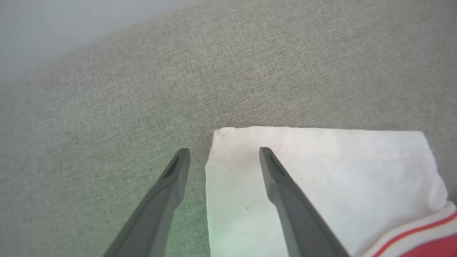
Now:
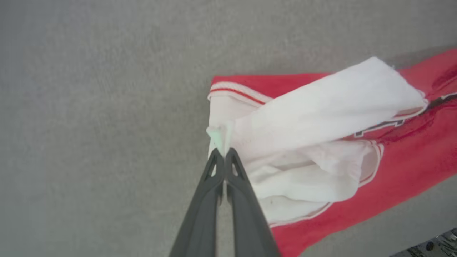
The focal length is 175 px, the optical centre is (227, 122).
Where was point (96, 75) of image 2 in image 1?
out of view
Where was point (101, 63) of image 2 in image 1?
out of view
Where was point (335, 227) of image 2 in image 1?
out of view
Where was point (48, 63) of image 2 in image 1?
out of view
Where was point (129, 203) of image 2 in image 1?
out of view
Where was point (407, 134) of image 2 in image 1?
out of view
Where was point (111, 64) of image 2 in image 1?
out of view
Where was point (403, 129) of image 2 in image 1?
out of view
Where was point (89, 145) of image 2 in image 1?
out of view
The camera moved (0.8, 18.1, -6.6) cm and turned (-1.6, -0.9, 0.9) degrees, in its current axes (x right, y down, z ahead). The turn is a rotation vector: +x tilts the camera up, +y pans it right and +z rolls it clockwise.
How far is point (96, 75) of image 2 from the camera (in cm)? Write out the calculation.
Match in image 1: out of view, so can't triangulate
Depth by eye: about 19.0 cm
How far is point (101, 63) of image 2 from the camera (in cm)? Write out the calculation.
Match in image 1: out of view, so can't triangulate
Depth by eye: about 18.9 cm
